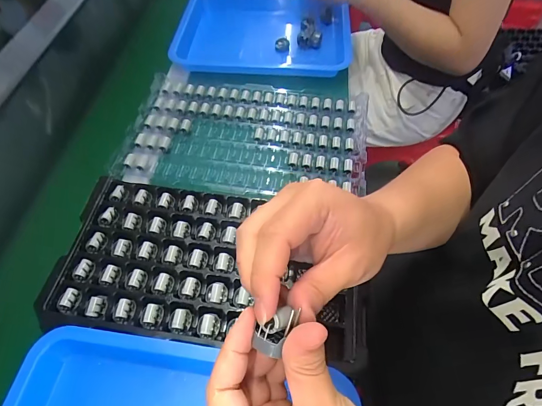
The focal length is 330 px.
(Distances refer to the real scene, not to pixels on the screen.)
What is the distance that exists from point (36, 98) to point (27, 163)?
12.48 inches

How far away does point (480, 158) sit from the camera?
0.335 metres

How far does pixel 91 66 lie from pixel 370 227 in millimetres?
1518

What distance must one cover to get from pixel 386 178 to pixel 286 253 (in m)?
1.035

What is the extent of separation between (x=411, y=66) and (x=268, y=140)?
0.513m

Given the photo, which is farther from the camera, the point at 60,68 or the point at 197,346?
the point at 60,68

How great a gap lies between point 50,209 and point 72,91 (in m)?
0.604

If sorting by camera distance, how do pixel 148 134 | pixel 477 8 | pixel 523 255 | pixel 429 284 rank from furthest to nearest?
pixel 477 8 > pixel 148 134 > pixel 429 284 > pixel 523 255

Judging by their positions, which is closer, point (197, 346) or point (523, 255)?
point (523, 255)

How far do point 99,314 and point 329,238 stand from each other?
286 mm

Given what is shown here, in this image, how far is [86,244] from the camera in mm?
400

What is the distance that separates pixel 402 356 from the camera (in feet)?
1.015

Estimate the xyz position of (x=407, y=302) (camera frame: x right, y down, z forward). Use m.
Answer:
(0.140, 0.104, 0.340)

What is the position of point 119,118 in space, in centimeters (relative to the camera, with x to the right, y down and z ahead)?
(-67.7, -37.0, 148.3)

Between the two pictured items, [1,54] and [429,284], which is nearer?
[429,284]

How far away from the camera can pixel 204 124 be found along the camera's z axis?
53.7 centimetres

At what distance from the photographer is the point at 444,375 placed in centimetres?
28.0

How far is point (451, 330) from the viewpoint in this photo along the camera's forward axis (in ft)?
0.987

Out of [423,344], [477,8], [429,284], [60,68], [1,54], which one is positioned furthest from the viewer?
[60,68]

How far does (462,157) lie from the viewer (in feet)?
1.216

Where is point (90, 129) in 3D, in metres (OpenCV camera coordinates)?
(-0.829, -0.327, 1.513)

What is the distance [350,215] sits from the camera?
21.1cm

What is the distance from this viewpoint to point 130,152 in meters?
0.503
